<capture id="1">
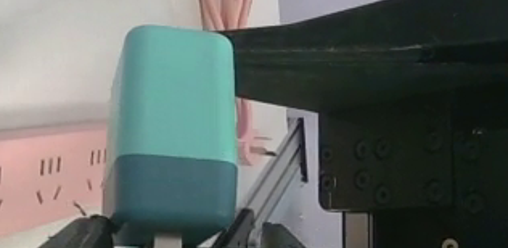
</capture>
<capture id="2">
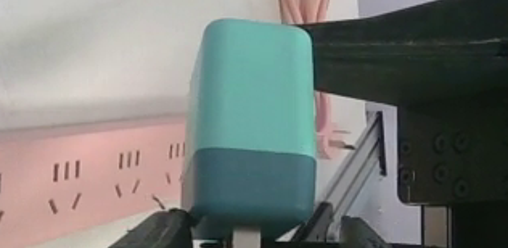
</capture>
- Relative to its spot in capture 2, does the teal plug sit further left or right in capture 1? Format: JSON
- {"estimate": "left"}
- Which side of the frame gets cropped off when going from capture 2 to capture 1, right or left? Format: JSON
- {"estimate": "left"}
